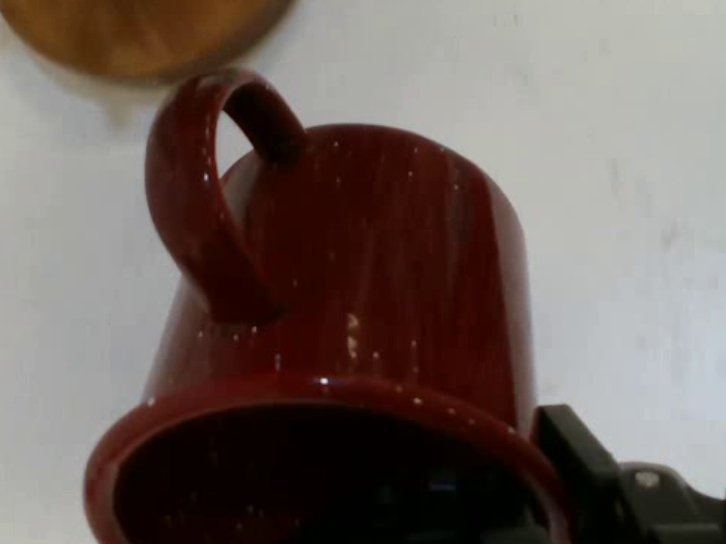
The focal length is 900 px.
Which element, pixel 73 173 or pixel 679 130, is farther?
pixel 73 173

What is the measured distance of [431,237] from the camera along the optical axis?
0.166 metres

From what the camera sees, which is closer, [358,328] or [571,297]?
[358,328]

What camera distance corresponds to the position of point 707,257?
32.0cm

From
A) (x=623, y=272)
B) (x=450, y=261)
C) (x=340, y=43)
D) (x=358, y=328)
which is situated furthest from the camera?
(x=340, y=43)

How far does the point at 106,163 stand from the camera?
0.385m

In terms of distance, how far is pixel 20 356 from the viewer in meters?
0.371

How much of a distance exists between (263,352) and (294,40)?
26.6 cm

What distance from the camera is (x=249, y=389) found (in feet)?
0.432

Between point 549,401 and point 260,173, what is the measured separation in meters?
0.174

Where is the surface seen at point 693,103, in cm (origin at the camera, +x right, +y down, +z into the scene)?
(12.2, -6.2, 33.5)

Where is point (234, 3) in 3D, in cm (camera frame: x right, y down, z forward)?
(-5.2, -11.0, 37.6)

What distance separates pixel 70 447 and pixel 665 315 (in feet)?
0.758

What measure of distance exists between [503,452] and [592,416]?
0.183 m

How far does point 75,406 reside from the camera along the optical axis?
36.0cm

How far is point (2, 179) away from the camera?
39.4 cm

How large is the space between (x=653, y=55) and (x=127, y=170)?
0.215 m

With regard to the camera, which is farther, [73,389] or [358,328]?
[73,389]

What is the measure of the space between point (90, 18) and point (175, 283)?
12.2 centimetres

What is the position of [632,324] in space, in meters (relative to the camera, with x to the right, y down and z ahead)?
(0.096, 0.019, 0.319)

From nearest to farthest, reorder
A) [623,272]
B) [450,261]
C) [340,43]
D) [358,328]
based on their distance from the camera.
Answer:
1. [358,328]
2. [450,261]
3. [623,272]
4. [340,43]

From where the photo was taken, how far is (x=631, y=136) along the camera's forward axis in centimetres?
33.8

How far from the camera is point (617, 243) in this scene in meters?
0.328
